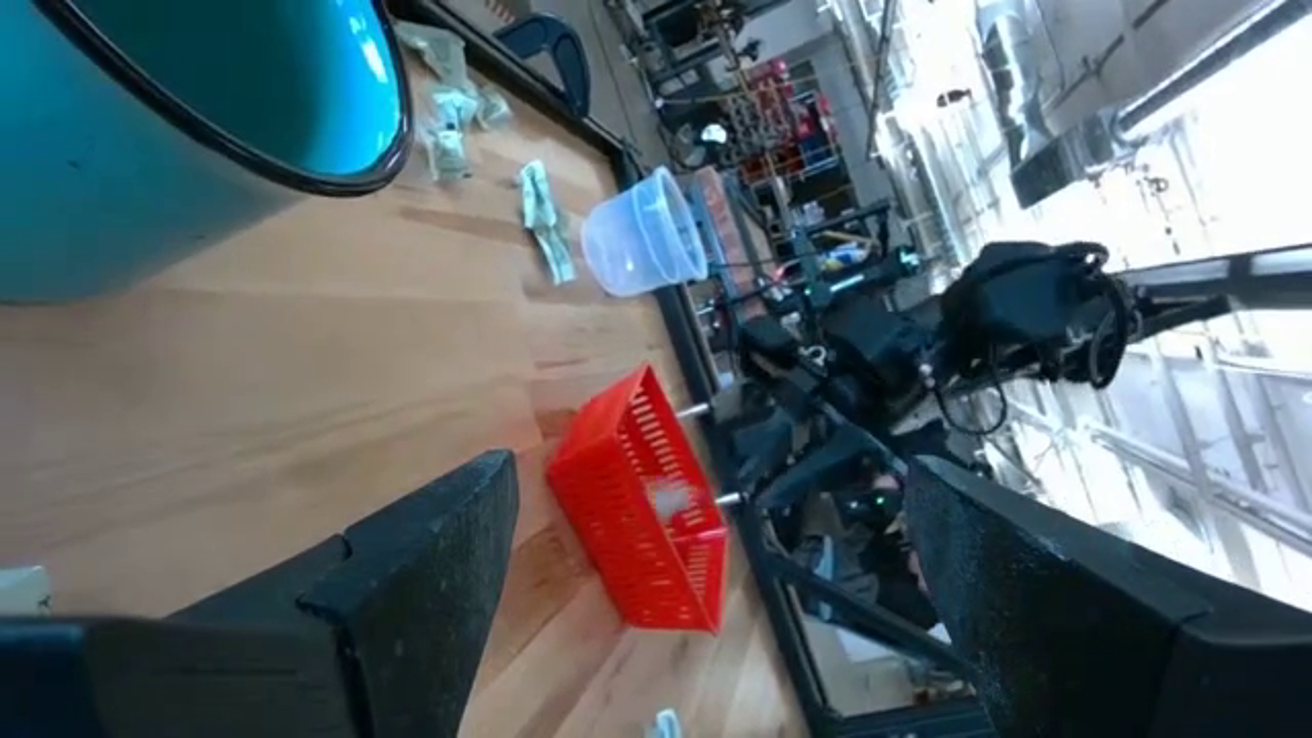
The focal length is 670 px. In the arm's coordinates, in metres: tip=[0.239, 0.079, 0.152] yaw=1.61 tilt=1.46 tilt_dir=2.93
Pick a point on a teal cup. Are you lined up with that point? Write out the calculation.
Teal cup: at (175, 115)
Where the gripper would land if lowered vertically: (38, 715)
Error right in the picture ~ -0.085 m (measured parallel to the ground, though from here the point appears right of the landing spot)
Error up in the picture ~ 0.041 m
Picture right, in the arm's axes = (cos(yaw), sin(yaw)) = (cos(1.61), sin(1.61)) = (-0.039, 0.999)
Picture up, in the arm's axes = (-sin(yaw), cos(yaw)) = (-0.999, -0.039)
Move = error right * picture right + error up * picture up = -0.085 * (-0.039, 0.999) + 0.041 * (-0.999, -0.039) = (-0.038, -0.087) m
Goal = tip + move = (0.239, 0.079) + (-0.038, -0.087) = (0.201, -0.008) m
Distance to move = sqrt((-0.038)**2 + (-0.087)**2) = 0.095 m
Lined up (within 0.02 m)? 0.095 >= 0.02, so no
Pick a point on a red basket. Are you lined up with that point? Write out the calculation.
Red basket: at (595, 490)
Where the gripper would land if lowered vertically: (38, 715)
Error right in the picture ~ 0.159 m
Error up in the picture ~ 0.198 m
Picture right, in the arm's axes = (cos(yaw), sin(yaw)) = (cos(1.61), sin(1.61)) = (-0.039, 0.999)
Picture up, in the arm's axes = (-sin(yaw), cos(yaw)) = (-0.999, -0.039)
Move = error right * picture right + error up * picture up = 0.159 * (-0.039, 0.999) + 0.198 * (-0.999, -0.039) = (-0.204, 0.151) m
Goal = tip + move = (0.239, 0.079) + (-0.204, 0.151) = (0.035, 0.230) m
Distance to move = sqrt((-0.204)**2 + 0.151**2) = 0.254 m
Lined up (within 0.02 m)? 0.254 >= 0.02, so no
